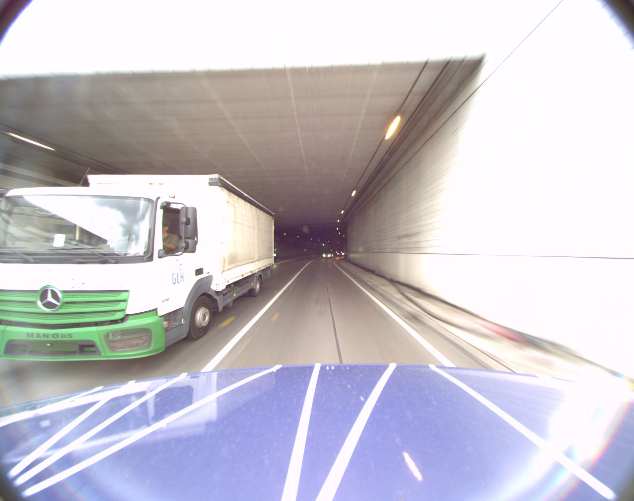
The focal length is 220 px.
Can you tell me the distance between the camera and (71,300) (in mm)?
2701

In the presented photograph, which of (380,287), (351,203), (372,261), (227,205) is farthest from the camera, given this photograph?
(351,203)

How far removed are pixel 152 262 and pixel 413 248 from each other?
7.39 meters

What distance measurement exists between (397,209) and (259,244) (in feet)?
19.4

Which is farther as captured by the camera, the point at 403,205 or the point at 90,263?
the point at 403,205

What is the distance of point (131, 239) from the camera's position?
13.9 ft

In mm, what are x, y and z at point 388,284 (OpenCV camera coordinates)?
(3133, 1382, 9920)

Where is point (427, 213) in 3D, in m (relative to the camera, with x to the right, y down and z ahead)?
(3.32, -1.19, 6.74)

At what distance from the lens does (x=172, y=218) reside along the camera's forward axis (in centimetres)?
333

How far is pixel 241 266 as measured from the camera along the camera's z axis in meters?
5.58

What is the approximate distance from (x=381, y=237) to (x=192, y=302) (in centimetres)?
1023

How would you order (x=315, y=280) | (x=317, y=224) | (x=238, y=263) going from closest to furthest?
1. (x=238, y=263)
2. (x=315, y=280)
3. (x=317, y=224)

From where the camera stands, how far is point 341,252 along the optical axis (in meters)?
58.1

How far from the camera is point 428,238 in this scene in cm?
675

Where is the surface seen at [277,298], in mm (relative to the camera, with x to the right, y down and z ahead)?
(-1435, 1605, 7862)

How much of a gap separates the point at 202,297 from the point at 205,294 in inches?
7.6

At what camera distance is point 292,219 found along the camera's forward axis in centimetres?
2638

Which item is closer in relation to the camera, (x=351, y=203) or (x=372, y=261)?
(x=372, y=261)

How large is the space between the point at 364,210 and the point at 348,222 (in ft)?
39.3

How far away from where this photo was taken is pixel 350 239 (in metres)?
25.9

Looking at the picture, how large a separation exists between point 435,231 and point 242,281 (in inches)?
216

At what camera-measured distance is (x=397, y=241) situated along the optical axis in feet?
31.2

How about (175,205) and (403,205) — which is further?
(403,205)
